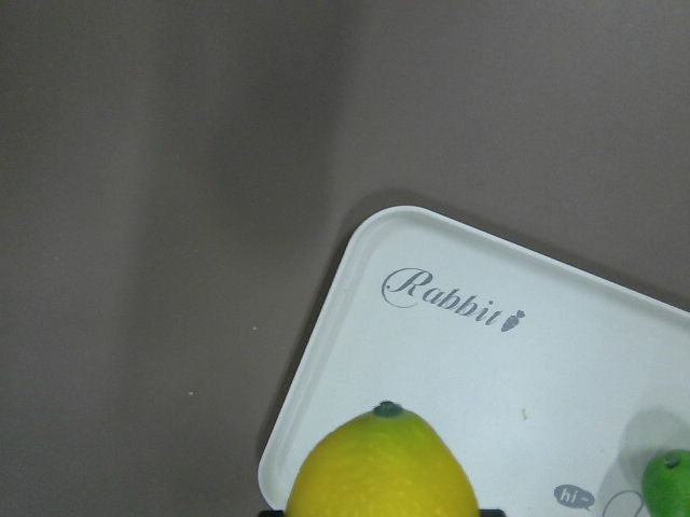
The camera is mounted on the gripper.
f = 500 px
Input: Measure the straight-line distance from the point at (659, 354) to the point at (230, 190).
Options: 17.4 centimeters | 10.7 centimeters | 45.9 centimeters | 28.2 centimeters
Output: 28.2 centimeters
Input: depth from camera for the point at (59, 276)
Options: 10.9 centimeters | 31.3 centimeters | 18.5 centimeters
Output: 31.3 centimeters
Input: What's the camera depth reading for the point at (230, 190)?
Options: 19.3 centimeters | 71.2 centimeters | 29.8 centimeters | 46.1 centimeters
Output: 29.8 centimeters
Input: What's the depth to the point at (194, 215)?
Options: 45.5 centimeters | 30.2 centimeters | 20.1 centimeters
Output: 30.2 centimeters
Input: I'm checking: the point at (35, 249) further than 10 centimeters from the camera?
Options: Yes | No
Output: Yes
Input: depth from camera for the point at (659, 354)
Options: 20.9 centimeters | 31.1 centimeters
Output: 31.1 centimeters
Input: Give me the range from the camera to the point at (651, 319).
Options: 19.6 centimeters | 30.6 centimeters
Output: 30.6 centimeters
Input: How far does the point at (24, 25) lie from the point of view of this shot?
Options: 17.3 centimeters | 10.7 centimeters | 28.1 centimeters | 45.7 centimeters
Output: 28.1 centimeters
